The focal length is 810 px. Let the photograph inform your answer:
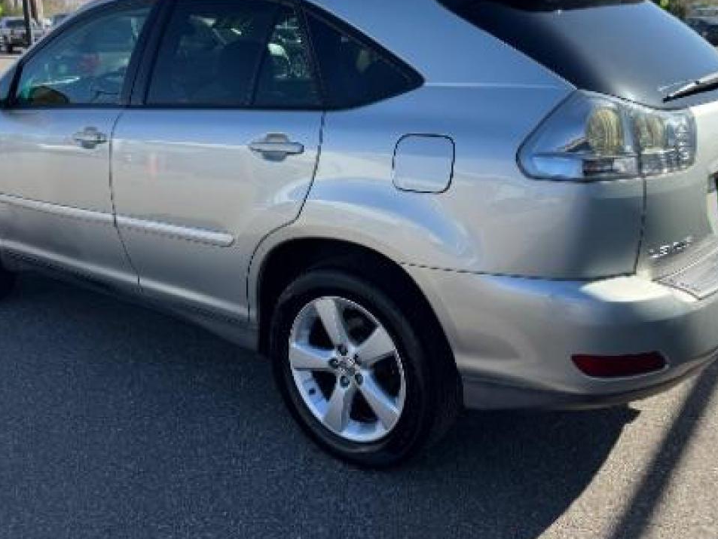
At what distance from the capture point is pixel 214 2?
10.7 feet

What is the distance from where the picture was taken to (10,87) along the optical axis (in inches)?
162

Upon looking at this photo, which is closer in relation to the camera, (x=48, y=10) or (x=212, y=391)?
(x=212, y=391)

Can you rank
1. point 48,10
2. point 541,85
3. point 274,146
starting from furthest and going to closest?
point 48,10 > point 274,146 > point 541,85

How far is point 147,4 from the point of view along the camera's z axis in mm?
3495

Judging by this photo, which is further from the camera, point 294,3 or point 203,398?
point 203,398

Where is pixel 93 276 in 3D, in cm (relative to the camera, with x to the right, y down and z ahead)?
(-127, 3, 385)

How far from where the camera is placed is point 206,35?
10.8 ft

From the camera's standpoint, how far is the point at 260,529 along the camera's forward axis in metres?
2.67

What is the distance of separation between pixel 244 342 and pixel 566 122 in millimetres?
1636

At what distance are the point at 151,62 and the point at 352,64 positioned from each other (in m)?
1.10

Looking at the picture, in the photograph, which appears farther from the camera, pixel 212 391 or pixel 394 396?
pixel 212 391

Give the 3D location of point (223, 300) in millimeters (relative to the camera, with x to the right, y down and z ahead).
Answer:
(-549, 123, 3272)

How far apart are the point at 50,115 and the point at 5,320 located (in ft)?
4.14

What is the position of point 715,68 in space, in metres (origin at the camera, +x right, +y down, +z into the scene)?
(1.29, -0.73, 2.91)

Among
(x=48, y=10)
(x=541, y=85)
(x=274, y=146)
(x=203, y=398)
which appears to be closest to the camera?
(x=541, y=85)

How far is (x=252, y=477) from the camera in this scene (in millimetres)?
2957

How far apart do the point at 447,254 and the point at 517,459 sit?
100 cm

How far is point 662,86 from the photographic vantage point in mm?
2549

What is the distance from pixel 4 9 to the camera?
67327 mm

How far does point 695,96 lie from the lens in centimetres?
266

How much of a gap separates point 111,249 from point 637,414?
2382mm

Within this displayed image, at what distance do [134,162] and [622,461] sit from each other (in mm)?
2255
